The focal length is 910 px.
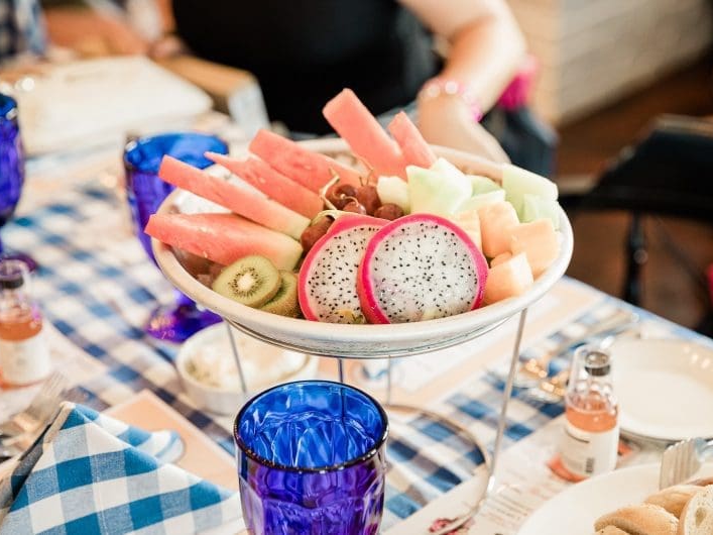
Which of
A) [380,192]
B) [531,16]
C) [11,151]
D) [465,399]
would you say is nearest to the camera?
[380,192]

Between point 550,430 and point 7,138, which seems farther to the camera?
point 7,138

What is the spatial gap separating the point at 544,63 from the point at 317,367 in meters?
2.94

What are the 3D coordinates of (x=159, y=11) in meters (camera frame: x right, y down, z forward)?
(-0.68, -0.88, 3.13)

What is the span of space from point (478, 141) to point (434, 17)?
1.93 ft

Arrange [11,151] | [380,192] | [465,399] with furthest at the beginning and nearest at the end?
[11,151]
[465,399]
[380,192]

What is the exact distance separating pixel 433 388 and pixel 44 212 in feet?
2.58

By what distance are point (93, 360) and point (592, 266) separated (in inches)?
81.8

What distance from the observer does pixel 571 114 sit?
3.87 meters

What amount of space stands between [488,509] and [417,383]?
225 millimetres

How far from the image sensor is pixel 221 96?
5.81ft

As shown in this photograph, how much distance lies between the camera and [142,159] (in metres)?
1.19

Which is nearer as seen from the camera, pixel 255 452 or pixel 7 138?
pixel 255 452

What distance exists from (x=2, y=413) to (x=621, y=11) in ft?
11.3

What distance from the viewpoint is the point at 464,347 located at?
3.66 feet

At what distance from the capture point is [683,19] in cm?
415

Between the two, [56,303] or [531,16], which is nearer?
[56,303]

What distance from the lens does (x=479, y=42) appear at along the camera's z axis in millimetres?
1634

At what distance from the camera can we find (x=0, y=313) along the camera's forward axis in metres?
1.06

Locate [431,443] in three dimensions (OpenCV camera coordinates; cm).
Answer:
(8, 19, 96)

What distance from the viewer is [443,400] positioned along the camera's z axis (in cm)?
103

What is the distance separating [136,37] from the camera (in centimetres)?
207

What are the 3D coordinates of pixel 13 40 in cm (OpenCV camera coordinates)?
(-95, -63, 253)
